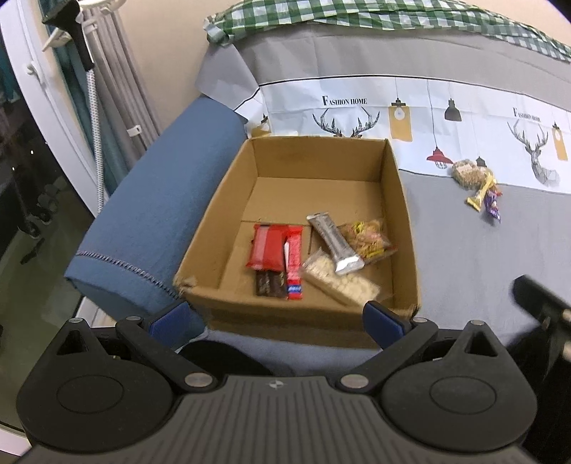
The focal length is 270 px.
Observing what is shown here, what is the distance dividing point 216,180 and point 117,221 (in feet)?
0.643

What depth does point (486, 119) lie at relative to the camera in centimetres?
53.0

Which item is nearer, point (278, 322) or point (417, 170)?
point (278, 322)

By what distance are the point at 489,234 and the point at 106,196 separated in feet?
3.999

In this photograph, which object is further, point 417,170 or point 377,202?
point 417,170

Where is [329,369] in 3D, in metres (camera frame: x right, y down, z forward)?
(0.071, 0.182, 0.335)

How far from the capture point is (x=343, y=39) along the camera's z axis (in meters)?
0.548

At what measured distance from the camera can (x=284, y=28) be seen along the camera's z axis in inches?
21.56

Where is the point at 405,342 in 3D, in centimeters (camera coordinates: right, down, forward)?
(4.3, 3.5, 7.8)

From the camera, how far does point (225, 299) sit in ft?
0.933

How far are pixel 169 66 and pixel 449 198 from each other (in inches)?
40.38

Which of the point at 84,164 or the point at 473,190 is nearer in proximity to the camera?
the point at 473,190

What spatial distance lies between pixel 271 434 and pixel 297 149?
51.2cm

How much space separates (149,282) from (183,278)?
0.045 metres

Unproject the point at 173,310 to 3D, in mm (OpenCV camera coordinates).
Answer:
(-51, 35, 119)

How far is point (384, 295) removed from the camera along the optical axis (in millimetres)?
344

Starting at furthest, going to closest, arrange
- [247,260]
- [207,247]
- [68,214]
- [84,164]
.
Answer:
[68,214], [84,164], [247,260], [207,247]

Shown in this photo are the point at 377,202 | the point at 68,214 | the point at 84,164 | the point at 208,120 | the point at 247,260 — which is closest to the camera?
the point at 247,260

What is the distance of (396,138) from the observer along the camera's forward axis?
63.3cm

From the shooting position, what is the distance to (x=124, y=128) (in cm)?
73.2

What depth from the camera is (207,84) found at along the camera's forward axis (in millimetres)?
637

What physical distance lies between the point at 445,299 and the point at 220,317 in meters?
0.346

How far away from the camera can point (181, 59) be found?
0.777m
